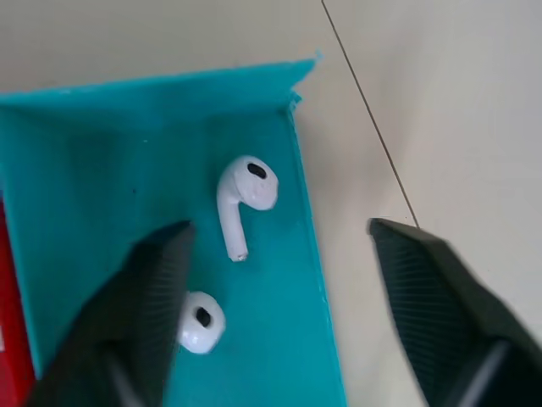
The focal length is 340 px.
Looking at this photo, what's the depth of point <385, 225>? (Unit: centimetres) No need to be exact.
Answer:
9 centimetres
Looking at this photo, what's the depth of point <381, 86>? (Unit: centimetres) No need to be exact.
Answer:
17 centimetres
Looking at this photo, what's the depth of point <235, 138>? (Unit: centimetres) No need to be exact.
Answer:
15 centimetres
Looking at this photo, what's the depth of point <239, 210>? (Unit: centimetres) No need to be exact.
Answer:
15 centimetres
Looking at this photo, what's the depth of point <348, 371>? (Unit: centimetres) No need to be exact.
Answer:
15 centimetres
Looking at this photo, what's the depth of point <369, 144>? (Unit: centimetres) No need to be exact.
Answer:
17 centimetres
